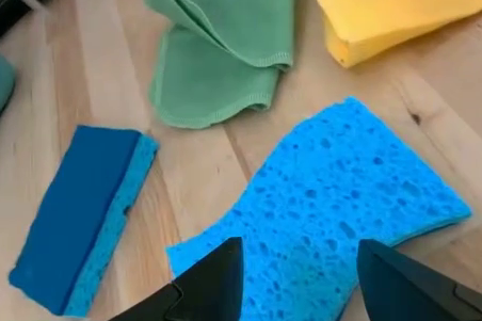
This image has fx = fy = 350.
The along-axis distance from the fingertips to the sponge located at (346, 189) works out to 2cm.
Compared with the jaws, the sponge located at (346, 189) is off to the right.
